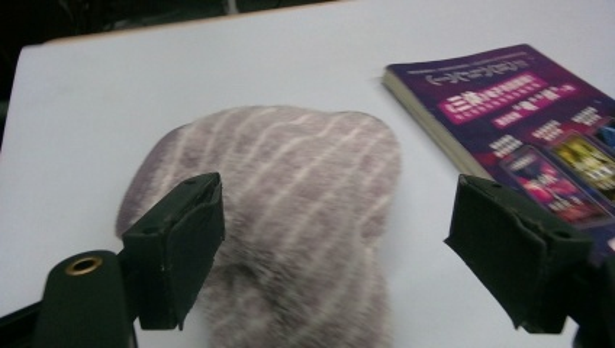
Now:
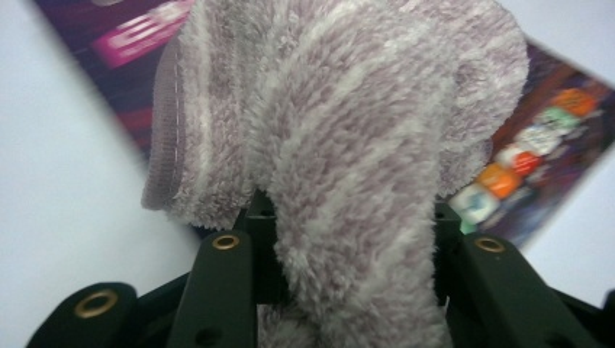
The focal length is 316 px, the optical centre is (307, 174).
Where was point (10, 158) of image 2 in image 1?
[403, 153]
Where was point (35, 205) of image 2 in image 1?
[429, 184]
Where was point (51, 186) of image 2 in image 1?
[435, 176]
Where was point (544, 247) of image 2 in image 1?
out of view
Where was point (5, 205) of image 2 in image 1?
[410, 179]
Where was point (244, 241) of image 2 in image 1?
on the gripper
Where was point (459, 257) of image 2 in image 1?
on the gripper
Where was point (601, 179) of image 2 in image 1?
out of view
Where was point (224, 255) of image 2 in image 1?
on the gripper
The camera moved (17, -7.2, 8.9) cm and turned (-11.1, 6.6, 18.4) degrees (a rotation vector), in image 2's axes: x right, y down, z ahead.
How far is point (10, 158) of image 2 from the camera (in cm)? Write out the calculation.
Match in image 1: (403, 153)
Lens distortion: small
Without the rotation = (403, 153) rotated by (11.1, -6.6, -18.4) degrees = (347, 68)
Parallax in x = 347 - 10 = 337 px
Pixels from centre = 347 - 307 = 40 px
Depth = (focal length · move right - pixels from centre · move ahead) / parallax = (316 · 17 - 40 · 8.9) / 337 = (5372 - 356) / 337 = 5016 / 337 = 14.9 cm
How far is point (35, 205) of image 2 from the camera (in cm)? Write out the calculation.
Match in image 1: (429, 184)
Lens distortion: small
Without the rotation = (429, 184) rotated by (11.1, -6.6, -18.4) degrees = (379, 91)
Parallax in x = 379 - 35 = 344 px
Pixels from centre = 379 - 307 = 72 px
Depth = (focal length · move right - pixels from centre · move ahead) / parallax = (316 · 17 - 72 · 8.9) / 344 = (5372 - 640.8) / 344 = 4731.2 / 344 = 13.8 cm
